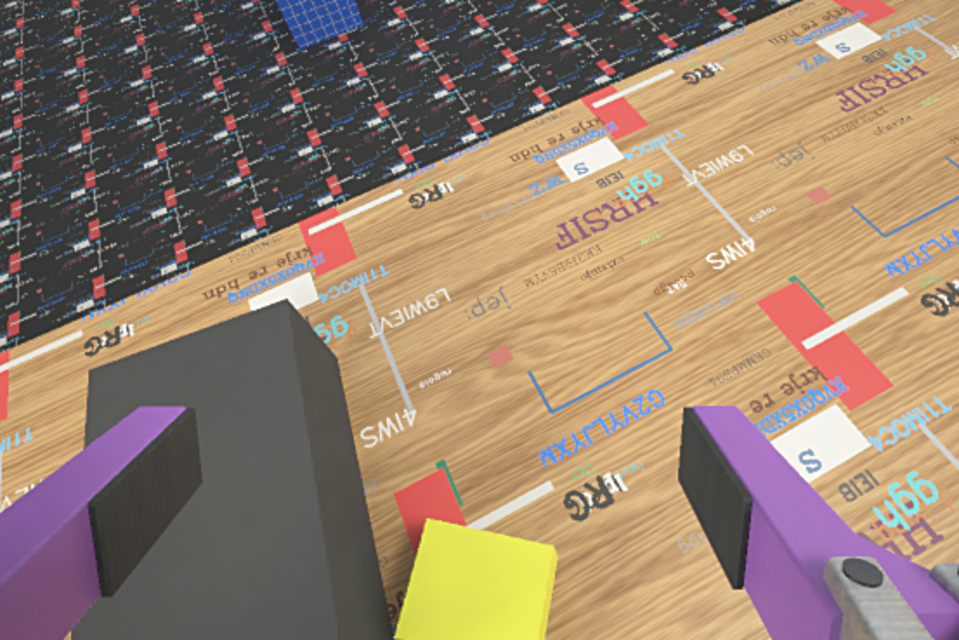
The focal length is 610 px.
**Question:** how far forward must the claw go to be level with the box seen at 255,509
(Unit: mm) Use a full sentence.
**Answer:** The gripper's remaining advance to be level with the box seen at 255,509 is 193 mm.

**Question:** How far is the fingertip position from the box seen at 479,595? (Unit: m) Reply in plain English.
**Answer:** Straight-line range from the fingertips to the box seen at 479,595: 0.282 m.

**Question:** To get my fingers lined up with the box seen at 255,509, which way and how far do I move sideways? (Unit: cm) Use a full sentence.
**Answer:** The left-right offset of the box seen at 255,509 with respect to the end effector is 12.3 cm left.

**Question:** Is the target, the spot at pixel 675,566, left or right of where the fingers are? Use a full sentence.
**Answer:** With respect to the fingers, the spot at pixel 675,566 is located on the right.

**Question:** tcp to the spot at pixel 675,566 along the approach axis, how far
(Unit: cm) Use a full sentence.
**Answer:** Depth-wise, along the approach, the spot at pixel 675,566 lies in front of the fingers by 21.9 cm.

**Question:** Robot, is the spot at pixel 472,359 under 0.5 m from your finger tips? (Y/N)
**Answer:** Y

